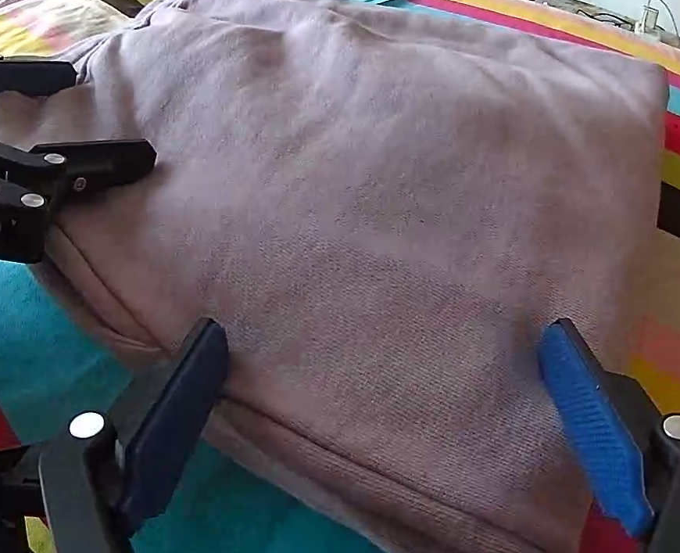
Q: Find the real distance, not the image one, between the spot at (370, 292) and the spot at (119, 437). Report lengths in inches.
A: 3.0
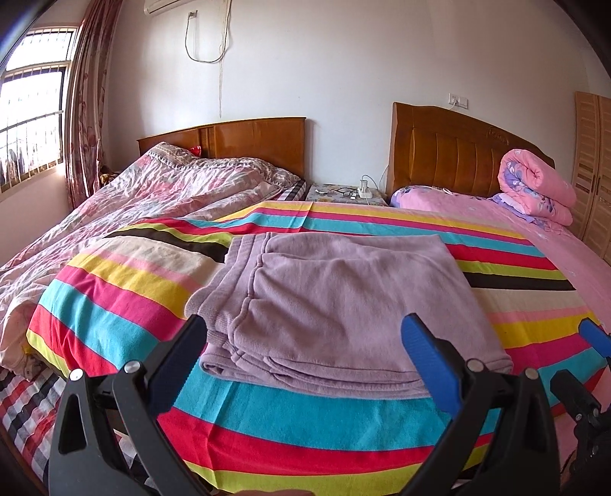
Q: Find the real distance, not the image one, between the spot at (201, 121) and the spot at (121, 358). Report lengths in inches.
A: 75.0
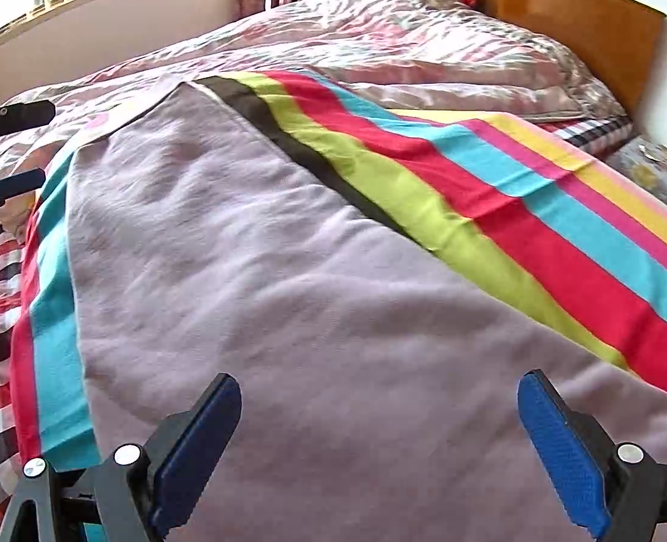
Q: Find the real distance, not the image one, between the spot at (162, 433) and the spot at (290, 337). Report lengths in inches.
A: 4.5
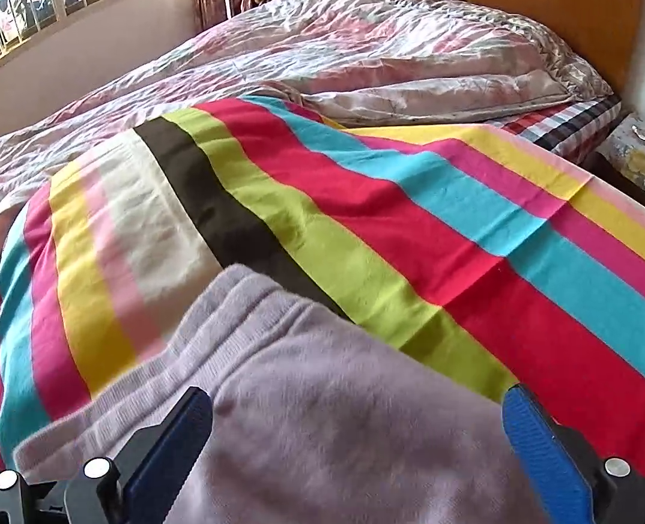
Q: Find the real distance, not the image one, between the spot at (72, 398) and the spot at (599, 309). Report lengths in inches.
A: 14.9
